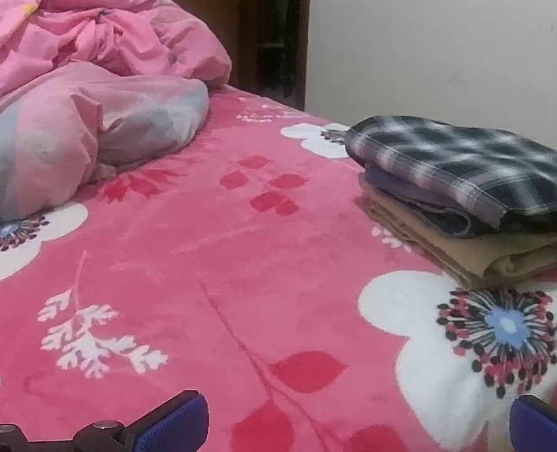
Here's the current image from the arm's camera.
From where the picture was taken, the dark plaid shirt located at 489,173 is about 38.6 centimeters away.
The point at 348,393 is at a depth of 30.6 centimeters.
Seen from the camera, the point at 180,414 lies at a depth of 12.2 centimeters.
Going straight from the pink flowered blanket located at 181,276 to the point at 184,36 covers 76.4 centimeters.
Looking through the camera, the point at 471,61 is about 132.2 centimeters away.
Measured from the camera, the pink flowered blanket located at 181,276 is 44.9 centimeters away.
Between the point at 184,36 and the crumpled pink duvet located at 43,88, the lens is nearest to the crumpled pink duvet located at 43,88.
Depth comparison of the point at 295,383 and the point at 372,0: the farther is the point at 372,0.
